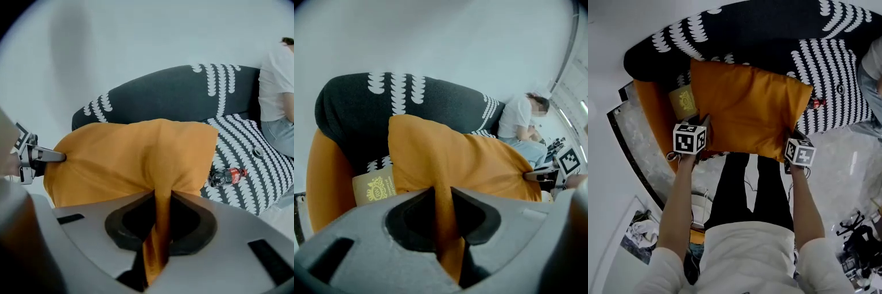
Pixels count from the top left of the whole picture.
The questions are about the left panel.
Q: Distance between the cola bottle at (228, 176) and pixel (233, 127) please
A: 328 mm
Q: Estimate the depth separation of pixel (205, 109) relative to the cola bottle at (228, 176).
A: 186 mm
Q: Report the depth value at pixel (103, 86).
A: 387 mm
